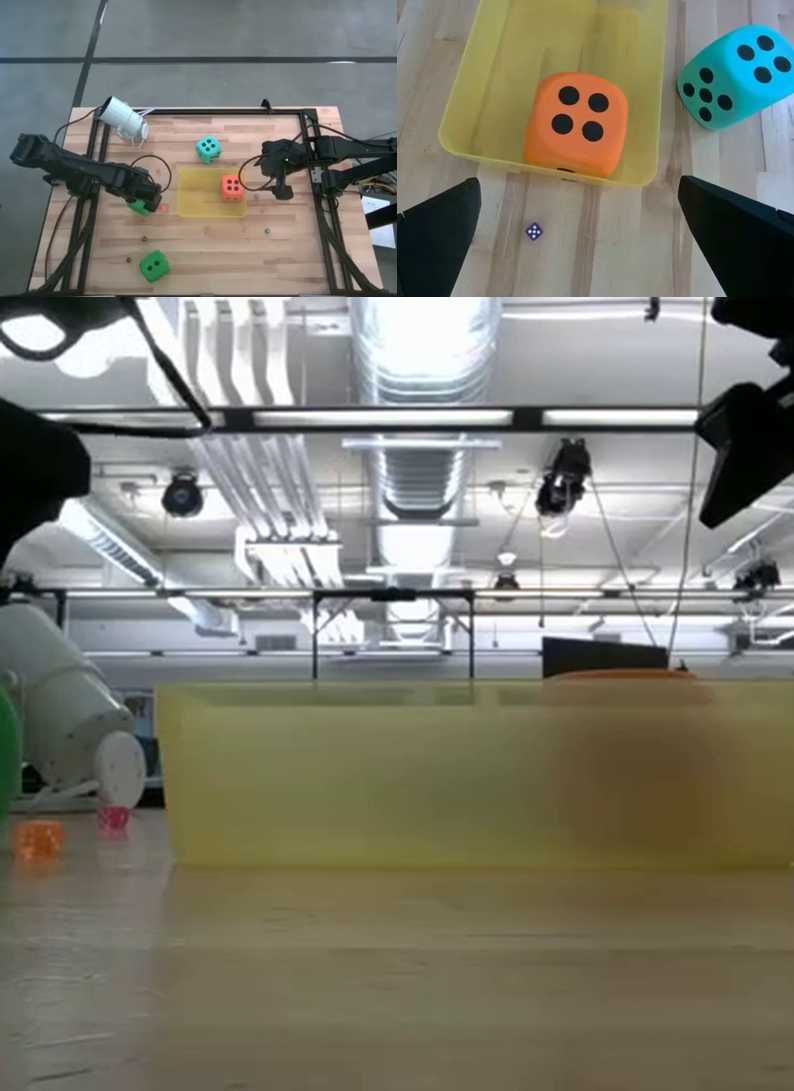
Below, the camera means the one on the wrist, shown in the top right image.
[request] Must the end effector translate rightward to align with the shallow translucent yellow plastic tray at pixel (476, 116)?
[reply] No
[request] What is the depth value of the shallow translucent yellow plastic tray at pixel (476, 116)? A rough figure will do. Answer in a sentence.
[reply] The distance between the lens and the shallow translucent yellow plastic tray at pixel (476, 116) is 29 cm.
